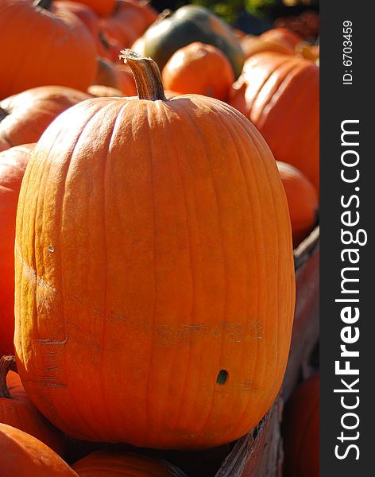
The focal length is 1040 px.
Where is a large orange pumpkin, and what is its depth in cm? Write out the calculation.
Position in the image: (152, 272)
Edges: (148, 59), (158, 447)
Apparent size = sqrt((158 - 148)^2 + (447 - 59)^2) = 388 px
Actual size: about 38.2 cm
Depth = focal length * actual size / apparent size = 1040 * 38.2 / 388 = 102.4 cm
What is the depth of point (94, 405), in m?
1.040
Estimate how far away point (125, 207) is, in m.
1.000
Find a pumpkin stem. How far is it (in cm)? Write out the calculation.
Position in the image: (144, 75)
Edges: (128, 49), (161, 100)
Apparent size = sqrt((161 - 128)^2 + (100 - 49)^2) = 61 px
Actual size: about 6.3 cm
Depth = focal length * actual size / apparent size = 1040 * 6.3 / 61 = 107.4 cm
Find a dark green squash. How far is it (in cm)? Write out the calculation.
Position in the image: (189, 33)
Edges: (145, 32), (237, 40)
Apparent size = sqrt((237 - 145)^2 + (40 - 32)^2) = 92 px
Actual size: about 20.2 cm
Depth = focal length * actual size / apparent size = 1040 * 20.2 / 92 = 228.3 cm
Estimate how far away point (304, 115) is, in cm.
190.0
